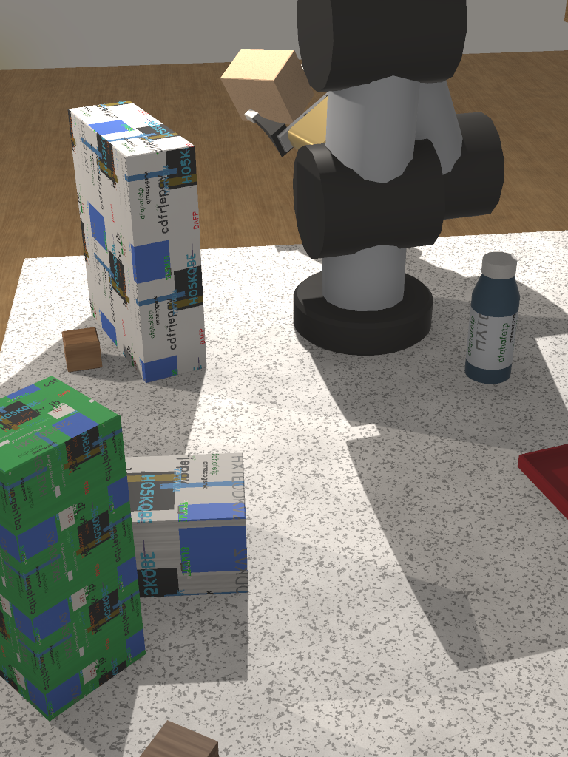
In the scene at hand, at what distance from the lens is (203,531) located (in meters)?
0.669

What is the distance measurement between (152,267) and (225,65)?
4.299m

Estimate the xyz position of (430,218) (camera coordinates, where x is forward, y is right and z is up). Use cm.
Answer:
(94.0, 13.4, 14.7)

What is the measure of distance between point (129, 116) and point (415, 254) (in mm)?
402

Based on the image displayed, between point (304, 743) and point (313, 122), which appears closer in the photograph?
point (304, 743)

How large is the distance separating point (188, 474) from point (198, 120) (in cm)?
364.0

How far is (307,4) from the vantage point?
2.859ft

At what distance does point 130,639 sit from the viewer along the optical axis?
0.634 m

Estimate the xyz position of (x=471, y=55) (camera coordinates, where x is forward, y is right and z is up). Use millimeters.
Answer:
(5087, 933, 1610)

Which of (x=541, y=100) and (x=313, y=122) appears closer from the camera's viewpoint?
(x=313, y=122)

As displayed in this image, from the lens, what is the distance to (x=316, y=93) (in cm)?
450.1

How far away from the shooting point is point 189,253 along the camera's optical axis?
0.899 m

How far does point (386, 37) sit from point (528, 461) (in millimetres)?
360

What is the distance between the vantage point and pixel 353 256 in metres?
0.960

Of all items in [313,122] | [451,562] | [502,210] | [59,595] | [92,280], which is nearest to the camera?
[59,595]

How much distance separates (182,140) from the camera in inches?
34.07

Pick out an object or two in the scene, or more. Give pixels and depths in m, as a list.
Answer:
- bottle [493,320]: 0.902 m

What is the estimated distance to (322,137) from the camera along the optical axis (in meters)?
1.130
